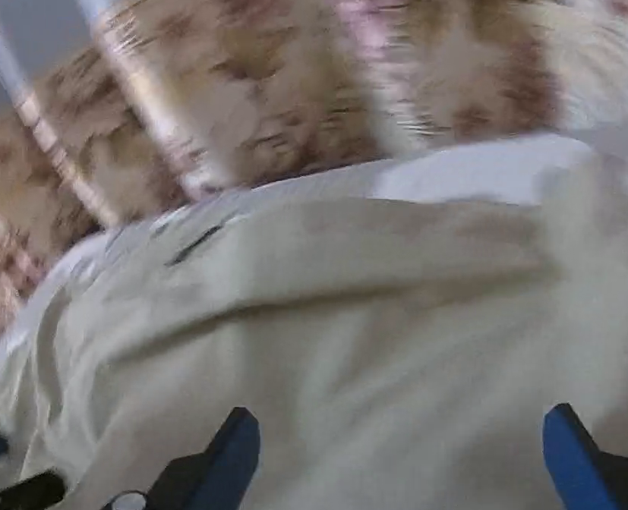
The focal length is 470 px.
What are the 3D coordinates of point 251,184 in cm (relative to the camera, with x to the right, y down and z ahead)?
(-7.1, -7.9, 52.1)

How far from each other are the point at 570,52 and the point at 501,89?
0.082 metres

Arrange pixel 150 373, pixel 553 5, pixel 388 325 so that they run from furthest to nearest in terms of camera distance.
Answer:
pixel 553 5
pixel 150 373
pixel 388 325

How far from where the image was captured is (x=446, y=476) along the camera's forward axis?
14.2cm

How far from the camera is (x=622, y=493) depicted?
6.5 cm

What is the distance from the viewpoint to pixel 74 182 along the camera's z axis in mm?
600

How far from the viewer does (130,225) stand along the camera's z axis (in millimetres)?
647

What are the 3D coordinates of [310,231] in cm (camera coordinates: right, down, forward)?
(-0.2, -1.0, 19.2)

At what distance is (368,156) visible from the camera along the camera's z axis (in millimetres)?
576

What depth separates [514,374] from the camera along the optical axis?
162 mm

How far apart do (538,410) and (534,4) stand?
1.277 feet

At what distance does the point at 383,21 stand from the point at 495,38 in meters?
0.113

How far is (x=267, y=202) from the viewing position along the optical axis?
1.475ft

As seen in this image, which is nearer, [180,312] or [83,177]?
[180,312]

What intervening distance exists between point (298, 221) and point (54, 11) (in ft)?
1.781

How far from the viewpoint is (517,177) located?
302mm

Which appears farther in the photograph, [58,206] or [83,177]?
[58,206]

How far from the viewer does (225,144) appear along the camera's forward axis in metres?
0.494

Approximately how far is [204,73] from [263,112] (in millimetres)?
81

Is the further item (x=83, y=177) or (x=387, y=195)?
(x=83, y=177)

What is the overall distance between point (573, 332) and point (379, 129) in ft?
1.292

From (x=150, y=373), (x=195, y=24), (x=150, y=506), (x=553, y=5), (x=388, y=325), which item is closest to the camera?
(x=150, y=506)

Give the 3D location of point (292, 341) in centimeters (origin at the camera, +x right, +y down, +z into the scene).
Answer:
(-0.9, 3.6, 19.2)
